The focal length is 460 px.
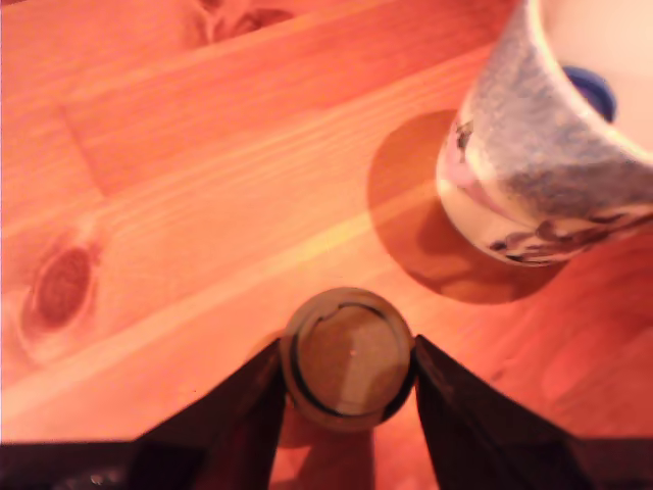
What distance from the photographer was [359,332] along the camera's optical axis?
0.12 m

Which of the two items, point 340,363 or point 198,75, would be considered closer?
point 340,363

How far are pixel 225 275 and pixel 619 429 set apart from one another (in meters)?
0.15

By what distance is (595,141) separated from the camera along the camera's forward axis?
108mm

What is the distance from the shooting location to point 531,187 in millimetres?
133

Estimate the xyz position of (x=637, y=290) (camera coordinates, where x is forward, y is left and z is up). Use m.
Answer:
(0.186, -0.124, -0.017)

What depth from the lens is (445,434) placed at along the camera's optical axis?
0.10m

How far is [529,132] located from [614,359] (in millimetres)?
105

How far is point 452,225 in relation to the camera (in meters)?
0.18

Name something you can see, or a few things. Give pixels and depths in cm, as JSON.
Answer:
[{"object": "coffee capsule", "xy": [347, 359], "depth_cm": 11.5}, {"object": "cup", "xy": [532, 173], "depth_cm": 12.9}]

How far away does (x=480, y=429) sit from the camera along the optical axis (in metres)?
0.08

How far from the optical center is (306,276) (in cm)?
16.6

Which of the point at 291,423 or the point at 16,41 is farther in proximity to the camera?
the point at 16,41

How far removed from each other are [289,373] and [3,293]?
102mm

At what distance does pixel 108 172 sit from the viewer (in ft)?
0.55

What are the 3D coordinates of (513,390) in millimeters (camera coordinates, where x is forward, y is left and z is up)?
(165, -66, -50)

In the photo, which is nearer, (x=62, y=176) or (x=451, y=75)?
(x=62, y=176)

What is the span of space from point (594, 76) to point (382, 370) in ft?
0.44
